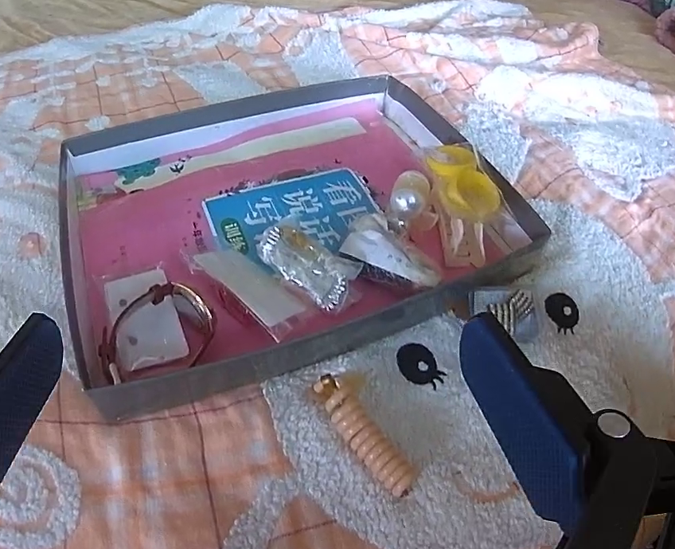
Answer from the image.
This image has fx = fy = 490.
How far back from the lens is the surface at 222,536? around 20.9 cm
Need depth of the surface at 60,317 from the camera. around 28.1 cm
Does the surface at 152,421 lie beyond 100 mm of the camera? yes
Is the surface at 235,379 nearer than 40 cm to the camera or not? yes
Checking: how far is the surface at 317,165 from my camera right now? around 39.0 cm
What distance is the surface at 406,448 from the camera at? around 25.0 cm
